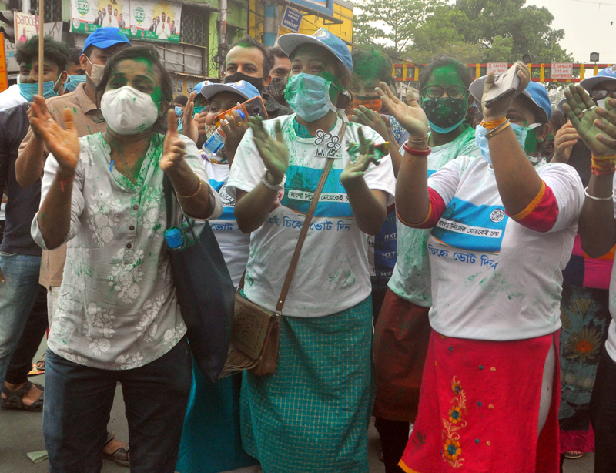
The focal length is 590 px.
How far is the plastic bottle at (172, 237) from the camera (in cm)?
201.4
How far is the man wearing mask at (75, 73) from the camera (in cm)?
455.1
